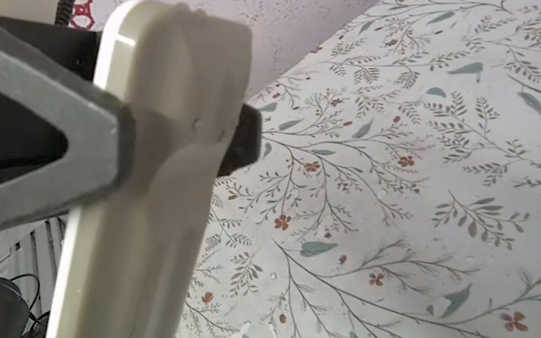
From the camera, how far is the spot at column 229, row 327?
[A] 40.6 centimetres [B] 13.1 centimetres [C] 7.5 centimetres [D] 23.1 centimetres
A
Depth of the spot at column 439, row 125 from the viewer?
[A] 108.6 centimetres [B] 22.6 centimetres [C] 10.3 centimetres [D] 49.6 centimetres
D
Ranking the spot at column 150, row 292 and the spot at column 528, row 49 by distance from the camera, which comes out farther?
[A] the spot at column 150, row 292 [B] the spot at column 528, row 49
B
Where along the depth axis is the spot at column 336, row 93, counting from the camera?
[A] 126.8 centimetres [B] 13.5 centimetres [C] 28.5 centimetres [D] 60.1 centimetres
D
Which has the larger distance to the camera, the spot at column 478, row 251 or the spot at column 45, row 208?
[A] the spot at column 45, row 208 [B] the spot at column 478, row 251
B
